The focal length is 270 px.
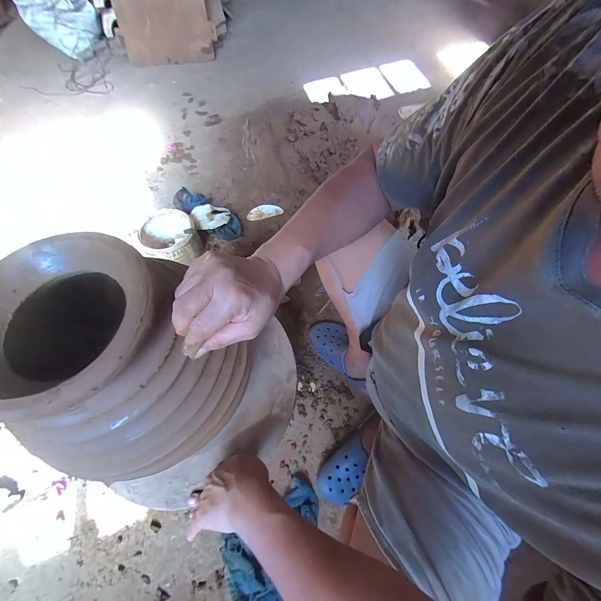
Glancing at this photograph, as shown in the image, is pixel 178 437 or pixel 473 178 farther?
pixel 178 437

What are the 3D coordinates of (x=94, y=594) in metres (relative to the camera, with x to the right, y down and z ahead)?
(-0.442, 0.631, 0.583)

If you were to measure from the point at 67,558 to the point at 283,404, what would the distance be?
638 millimetres

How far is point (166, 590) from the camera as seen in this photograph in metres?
0.583

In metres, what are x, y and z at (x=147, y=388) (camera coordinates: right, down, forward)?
(-0.148, 0.084, 0.263)

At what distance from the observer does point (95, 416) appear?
0.805 feet

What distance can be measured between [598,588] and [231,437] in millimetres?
451

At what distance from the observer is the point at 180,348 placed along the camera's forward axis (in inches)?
11.01

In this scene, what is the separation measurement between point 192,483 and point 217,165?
45.05 inches

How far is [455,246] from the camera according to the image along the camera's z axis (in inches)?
9.57

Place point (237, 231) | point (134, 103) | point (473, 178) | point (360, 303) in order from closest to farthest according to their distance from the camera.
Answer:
point (473, 178)
point (360, 303)
point (237, 231)
point (134, 103)

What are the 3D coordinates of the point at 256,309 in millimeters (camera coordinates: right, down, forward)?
(-45, 9, 274)

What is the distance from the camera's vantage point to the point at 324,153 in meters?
1.018

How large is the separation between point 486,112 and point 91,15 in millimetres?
2283

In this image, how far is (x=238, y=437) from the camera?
48.3cm

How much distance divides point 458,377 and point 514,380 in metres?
0.052

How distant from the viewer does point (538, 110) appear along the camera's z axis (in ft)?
0.599

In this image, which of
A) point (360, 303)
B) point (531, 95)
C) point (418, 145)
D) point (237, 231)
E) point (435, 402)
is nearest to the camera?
point (531, 95)

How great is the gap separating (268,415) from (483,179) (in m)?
0.453

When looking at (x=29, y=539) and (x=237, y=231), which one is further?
(x=237, y=231)

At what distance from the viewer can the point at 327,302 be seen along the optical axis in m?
0.873

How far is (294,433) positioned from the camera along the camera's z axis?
2.344ft

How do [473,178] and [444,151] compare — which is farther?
[444,151]
